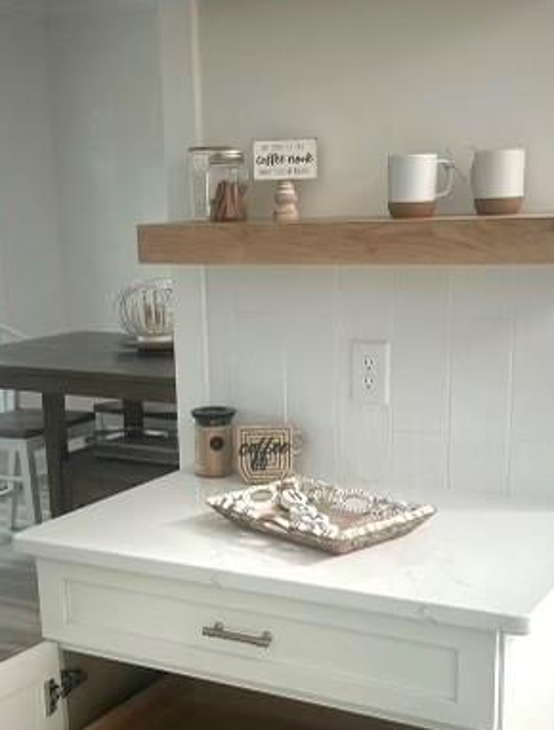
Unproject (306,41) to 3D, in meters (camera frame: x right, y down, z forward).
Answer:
(0.05, -0.54, 2.00)

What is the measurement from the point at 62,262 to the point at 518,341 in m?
4.52

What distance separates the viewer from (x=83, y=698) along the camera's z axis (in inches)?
72.3

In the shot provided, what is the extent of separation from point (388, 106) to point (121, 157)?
4.04m

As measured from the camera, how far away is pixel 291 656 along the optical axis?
1.53 meters

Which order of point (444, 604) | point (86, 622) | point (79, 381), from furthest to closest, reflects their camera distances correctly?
point (79, 381)
point (86, 622)
point (444, 604)

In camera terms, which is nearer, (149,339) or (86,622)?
(86,622)

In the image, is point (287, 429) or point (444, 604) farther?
point (287, 429)

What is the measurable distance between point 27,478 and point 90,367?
37.6 inches

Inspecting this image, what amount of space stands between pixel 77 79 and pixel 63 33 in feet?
0.76

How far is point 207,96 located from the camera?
2.10 m

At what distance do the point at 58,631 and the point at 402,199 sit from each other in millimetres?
860

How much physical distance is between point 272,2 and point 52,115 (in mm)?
4197

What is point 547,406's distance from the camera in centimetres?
186

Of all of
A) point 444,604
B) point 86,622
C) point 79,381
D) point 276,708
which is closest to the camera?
point 444,604

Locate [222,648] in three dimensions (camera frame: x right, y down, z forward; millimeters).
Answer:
(-79, 410, 1586)

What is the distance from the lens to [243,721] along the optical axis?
77.0 inches

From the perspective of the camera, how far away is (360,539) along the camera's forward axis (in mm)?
1601

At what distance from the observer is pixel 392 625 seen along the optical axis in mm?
1437

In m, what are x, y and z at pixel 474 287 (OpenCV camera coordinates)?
(0.33, -0.13, 1.90)

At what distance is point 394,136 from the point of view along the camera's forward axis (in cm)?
194

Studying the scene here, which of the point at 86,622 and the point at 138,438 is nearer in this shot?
the point at 86,622

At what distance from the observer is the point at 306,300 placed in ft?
6.73
